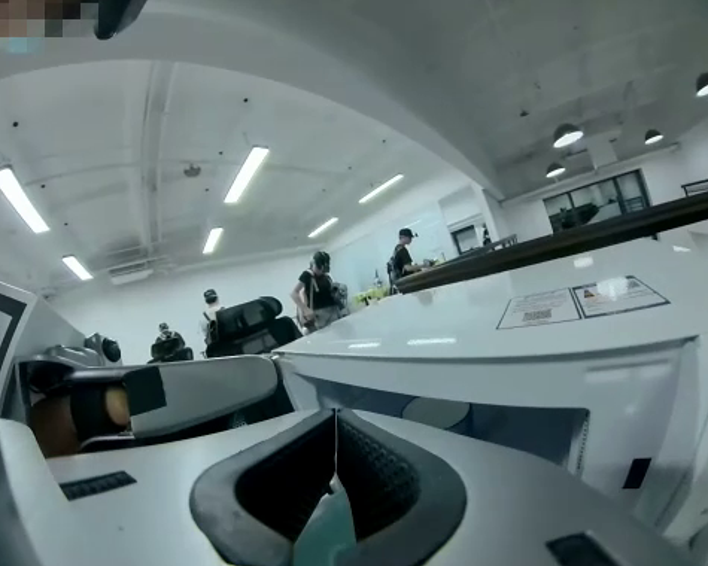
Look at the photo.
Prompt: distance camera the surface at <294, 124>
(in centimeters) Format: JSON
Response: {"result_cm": 287.8}

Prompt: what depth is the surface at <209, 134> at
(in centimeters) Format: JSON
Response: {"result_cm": 237.2}

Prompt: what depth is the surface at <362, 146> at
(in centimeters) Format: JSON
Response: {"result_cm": 403.4}

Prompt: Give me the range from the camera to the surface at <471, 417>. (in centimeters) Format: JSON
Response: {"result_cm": 19.8}

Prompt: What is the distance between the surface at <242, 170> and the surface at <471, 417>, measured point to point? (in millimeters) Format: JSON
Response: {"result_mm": 2973}

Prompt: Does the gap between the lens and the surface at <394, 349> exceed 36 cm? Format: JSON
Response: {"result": false}

